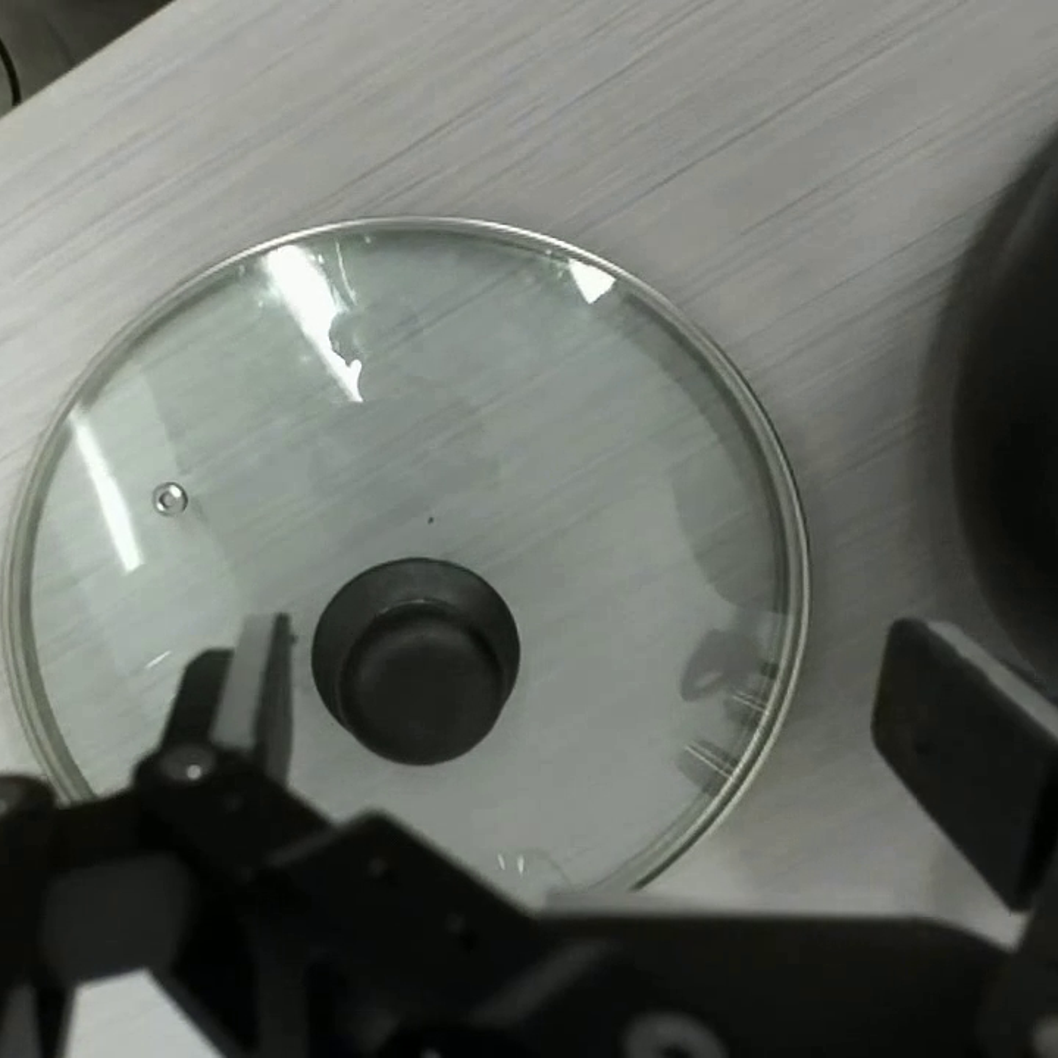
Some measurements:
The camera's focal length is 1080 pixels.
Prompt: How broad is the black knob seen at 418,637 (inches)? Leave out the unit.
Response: 2.3

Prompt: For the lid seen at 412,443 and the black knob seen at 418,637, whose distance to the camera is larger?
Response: lid

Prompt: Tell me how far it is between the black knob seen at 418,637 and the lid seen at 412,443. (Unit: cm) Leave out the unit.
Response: 7.7

